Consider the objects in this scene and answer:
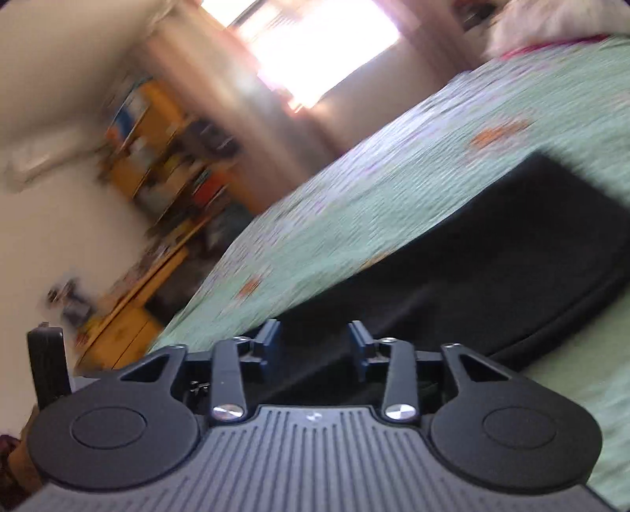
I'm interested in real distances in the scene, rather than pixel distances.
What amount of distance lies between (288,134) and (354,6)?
1.18 metres

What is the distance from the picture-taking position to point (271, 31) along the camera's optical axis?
71.60 inches

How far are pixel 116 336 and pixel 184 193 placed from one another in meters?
1.35

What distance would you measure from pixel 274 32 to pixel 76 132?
6.569 feet

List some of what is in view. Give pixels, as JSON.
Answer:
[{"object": "bedspread", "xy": [374, 189]}]

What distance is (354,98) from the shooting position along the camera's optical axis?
76.87 inches

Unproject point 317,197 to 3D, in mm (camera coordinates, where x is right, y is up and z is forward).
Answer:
(11, 176, 887)

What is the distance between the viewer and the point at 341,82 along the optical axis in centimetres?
191.0

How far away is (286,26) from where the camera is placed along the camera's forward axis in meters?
1.79

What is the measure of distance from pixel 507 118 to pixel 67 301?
7.781 feet

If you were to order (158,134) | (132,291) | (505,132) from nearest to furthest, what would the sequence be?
(505,132)
(132,291)
(158,134)

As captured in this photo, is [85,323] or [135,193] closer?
[85,323]

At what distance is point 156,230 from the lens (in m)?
2.39

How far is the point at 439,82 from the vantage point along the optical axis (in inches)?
68.34

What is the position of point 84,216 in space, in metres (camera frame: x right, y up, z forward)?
(-1.910, 0.324, 1.904)

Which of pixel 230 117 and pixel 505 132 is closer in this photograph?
pixel 505 132

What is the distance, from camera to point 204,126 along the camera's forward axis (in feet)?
6.74

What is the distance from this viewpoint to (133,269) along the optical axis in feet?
6.84
